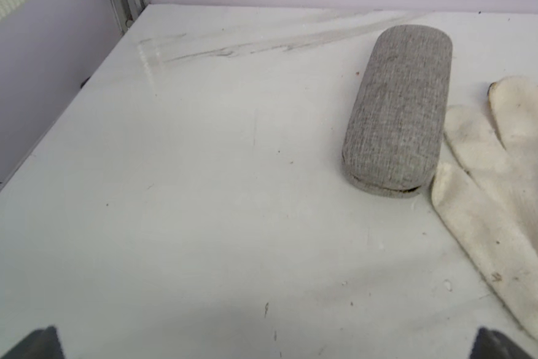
### Pick right or left: which way should the grey fabric case at 397,119 move to be centred horizontally in this photo?
A: right
B: left
B

### Does the grey fabric case at 397,119 span more than 10 centimetres in width?
A: No
B: Yes
A

